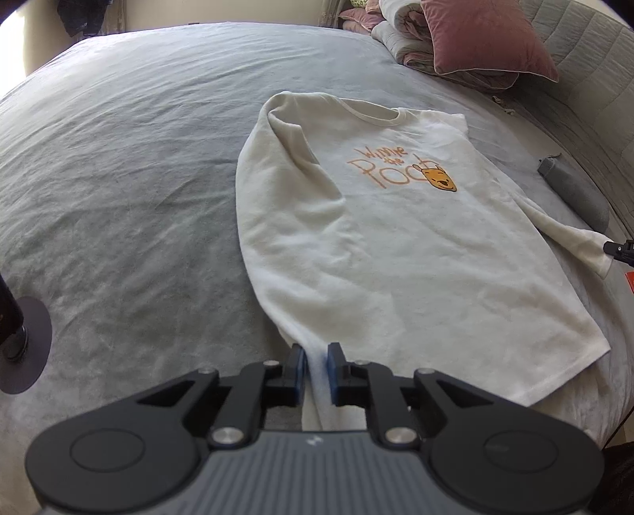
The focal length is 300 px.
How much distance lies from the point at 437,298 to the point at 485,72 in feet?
3.375

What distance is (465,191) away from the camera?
32.2 cm

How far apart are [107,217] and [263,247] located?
0.154 metres

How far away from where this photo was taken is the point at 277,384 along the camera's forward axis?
0.095 meters

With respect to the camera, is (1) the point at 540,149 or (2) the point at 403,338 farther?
(1) the point at 540,149

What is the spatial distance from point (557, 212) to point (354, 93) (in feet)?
1.421

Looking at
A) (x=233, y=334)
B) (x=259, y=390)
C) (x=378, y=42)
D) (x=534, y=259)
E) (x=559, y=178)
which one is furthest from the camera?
(x=378, y=42)

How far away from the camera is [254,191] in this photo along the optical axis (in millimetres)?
228

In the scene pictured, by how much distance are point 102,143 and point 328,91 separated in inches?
14.98

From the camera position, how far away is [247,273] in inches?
8.12

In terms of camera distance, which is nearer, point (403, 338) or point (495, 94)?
point (403, 338)

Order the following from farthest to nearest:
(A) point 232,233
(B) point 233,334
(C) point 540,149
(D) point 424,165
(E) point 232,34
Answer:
1. (E) point 232,34
2. (C) point 540,149
3. (D) point 424,165
4. (A) point 232,233
5. (B) point 233,334

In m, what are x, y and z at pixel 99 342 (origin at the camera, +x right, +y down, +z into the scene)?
(-0.143, 0.042, 0.156)

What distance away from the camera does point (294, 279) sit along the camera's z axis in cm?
19.1

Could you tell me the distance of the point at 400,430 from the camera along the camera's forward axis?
0.201 ft

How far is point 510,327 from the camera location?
21.4cm

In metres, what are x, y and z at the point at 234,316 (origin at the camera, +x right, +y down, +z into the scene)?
(-0.052, 0.024, 0.187)

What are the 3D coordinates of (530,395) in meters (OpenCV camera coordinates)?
(0.172, 0.093, 0.176)

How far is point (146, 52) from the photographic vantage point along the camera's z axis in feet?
1.838

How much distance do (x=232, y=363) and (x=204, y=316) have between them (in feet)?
0.123

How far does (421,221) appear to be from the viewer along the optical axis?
10.65 inches

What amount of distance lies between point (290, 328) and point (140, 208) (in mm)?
179

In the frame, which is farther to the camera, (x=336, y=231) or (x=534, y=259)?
(x=534, y=259)
